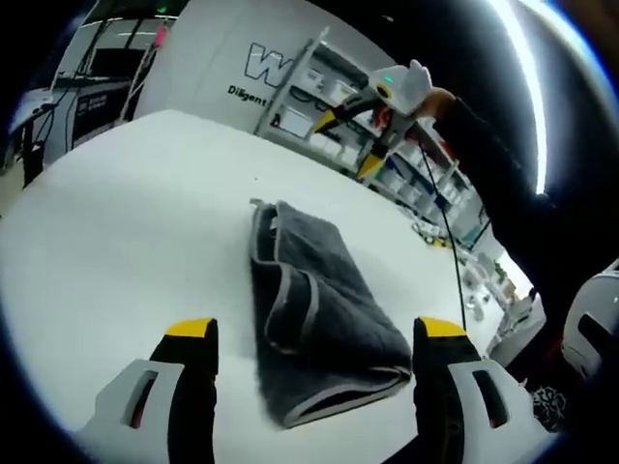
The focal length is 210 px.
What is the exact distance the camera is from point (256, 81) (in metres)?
1.97

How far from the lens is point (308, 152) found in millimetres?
2705

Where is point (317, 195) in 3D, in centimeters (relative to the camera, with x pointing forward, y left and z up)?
(62.4, -1.5, 10.9)

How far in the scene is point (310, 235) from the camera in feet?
1.16

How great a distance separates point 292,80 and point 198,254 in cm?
204.9

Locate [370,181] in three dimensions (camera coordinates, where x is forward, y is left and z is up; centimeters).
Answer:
(265.3, -79.0, 67.9)

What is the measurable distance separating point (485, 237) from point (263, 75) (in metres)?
5.90

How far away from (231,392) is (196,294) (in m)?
0.10

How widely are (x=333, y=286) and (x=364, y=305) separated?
0.05 metres

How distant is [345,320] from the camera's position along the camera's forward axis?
166mm

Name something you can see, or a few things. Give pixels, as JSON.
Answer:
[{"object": "white table", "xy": [117, 222]}]

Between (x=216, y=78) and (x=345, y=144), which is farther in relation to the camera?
(x=345, y=144)

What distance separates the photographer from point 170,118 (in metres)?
0.58

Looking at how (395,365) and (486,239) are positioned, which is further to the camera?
(486,239)

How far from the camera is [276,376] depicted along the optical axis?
0.483 feet

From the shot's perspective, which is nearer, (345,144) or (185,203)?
(185,203)

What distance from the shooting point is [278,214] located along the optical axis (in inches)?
13.08

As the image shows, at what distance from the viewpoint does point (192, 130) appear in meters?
0.57
